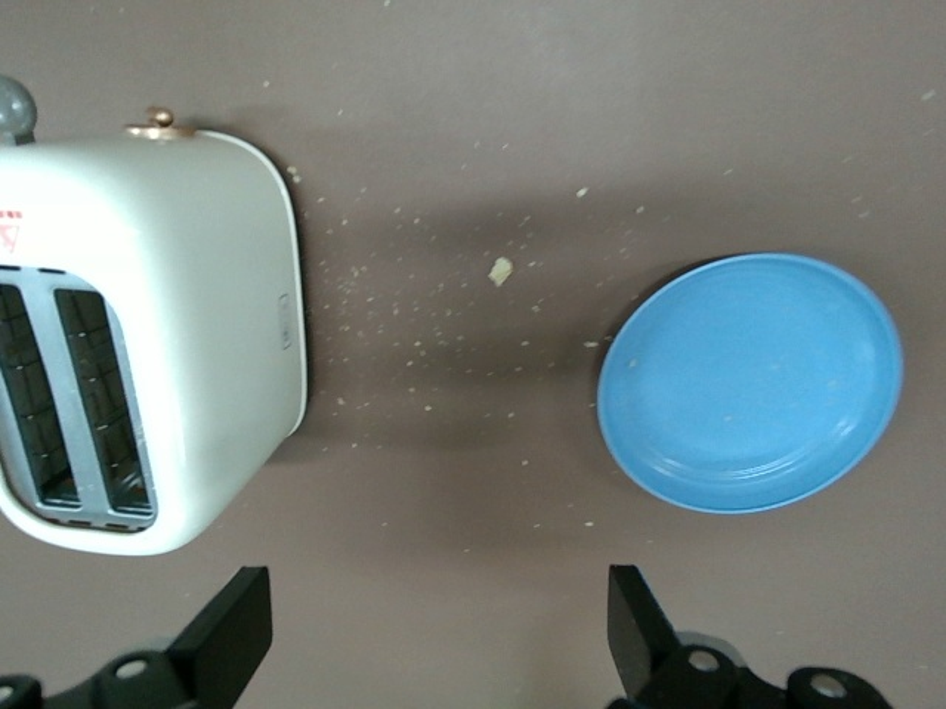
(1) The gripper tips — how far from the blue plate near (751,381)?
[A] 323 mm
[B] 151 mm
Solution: A
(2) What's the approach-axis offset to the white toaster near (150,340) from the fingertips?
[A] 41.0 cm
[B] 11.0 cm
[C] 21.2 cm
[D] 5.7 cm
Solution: B
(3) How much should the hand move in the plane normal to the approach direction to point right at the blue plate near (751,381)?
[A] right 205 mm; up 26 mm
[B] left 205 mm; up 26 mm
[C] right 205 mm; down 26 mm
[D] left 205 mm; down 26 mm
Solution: A
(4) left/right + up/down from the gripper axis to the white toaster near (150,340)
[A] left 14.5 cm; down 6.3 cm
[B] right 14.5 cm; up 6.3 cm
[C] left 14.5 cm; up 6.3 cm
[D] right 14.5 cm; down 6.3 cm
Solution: C
